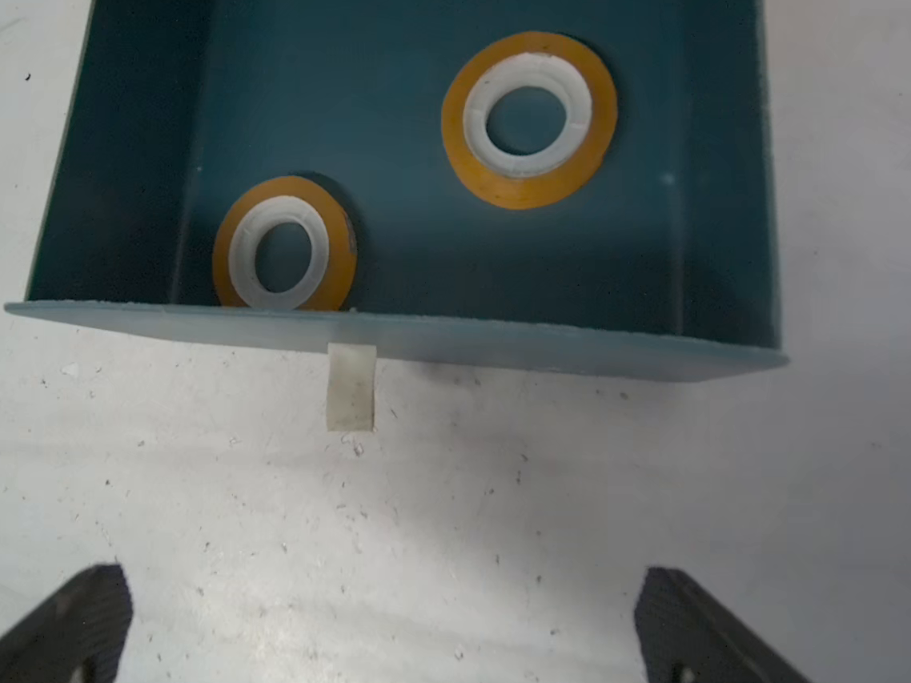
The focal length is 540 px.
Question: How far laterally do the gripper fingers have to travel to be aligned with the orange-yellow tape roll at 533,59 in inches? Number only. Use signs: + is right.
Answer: 1.9

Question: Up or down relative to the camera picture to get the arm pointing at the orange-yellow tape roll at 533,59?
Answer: up

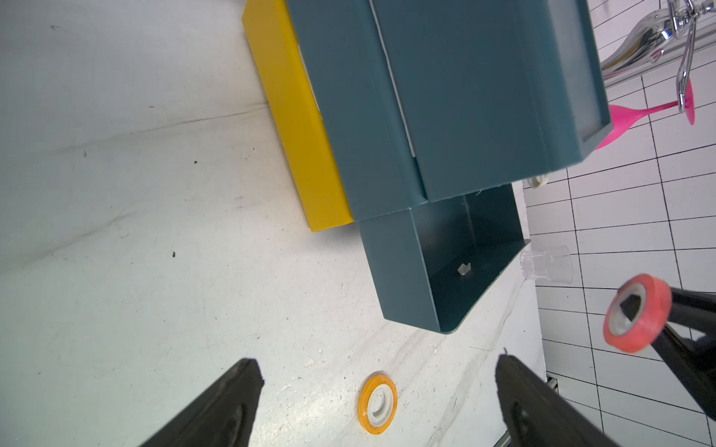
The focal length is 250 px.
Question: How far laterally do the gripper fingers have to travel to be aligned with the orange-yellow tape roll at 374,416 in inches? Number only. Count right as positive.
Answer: 0.3

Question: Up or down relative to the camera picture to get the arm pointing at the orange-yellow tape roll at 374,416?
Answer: down

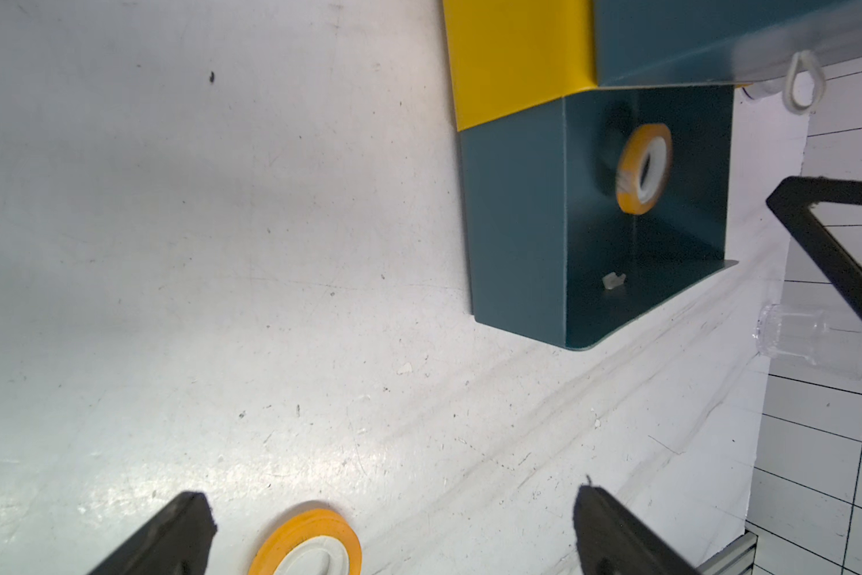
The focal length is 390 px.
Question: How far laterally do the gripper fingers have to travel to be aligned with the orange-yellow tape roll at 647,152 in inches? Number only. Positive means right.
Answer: 6.7

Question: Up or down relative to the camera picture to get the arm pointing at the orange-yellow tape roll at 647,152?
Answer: up

